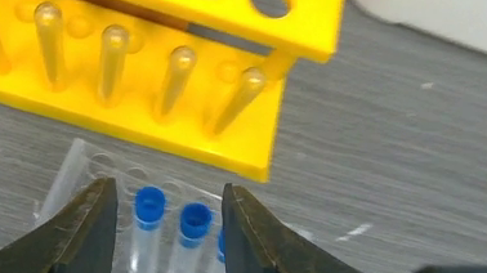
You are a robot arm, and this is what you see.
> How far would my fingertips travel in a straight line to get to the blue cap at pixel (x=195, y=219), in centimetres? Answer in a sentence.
Distance is 6.5 cm.
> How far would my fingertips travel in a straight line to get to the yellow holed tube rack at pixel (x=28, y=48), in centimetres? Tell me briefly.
approx 17.8 cm
